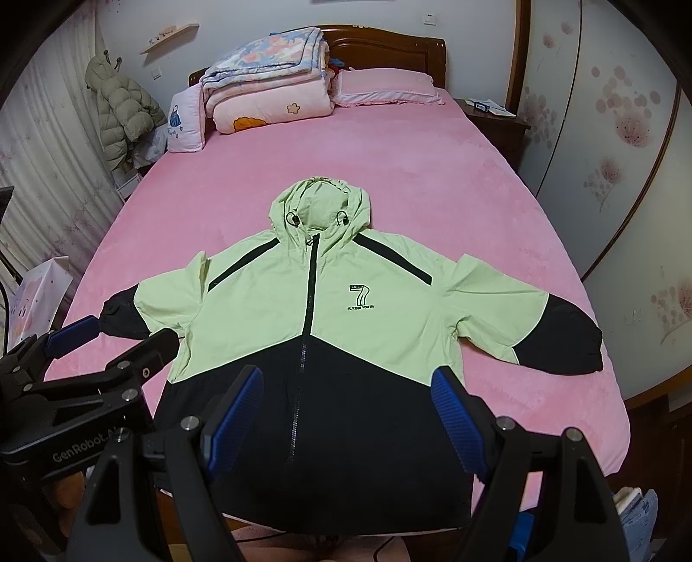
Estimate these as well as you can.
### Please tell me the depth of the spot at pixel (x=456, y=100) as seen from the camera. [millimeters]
1310

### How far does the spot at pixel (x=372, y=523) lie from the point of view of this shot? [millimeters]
278

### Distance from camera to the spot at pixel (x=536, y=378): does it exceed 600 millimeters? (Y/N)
N

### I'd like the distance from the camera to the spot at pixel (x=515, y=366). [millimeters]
397

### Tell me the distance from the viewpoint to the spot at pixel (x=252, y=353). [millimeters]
452

